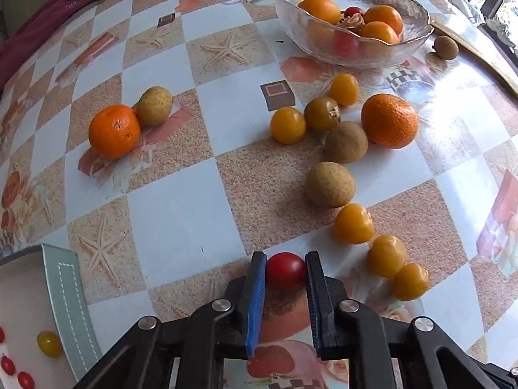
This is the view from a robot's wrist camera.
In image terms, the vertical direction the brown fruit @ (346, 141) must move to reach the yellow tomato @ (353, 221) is down.
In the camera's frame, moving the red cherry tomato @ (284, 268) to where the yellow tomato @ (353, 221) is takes 3.4 centimetres to the right, 2.1 centimetres up and 0.5 centimetres forward.
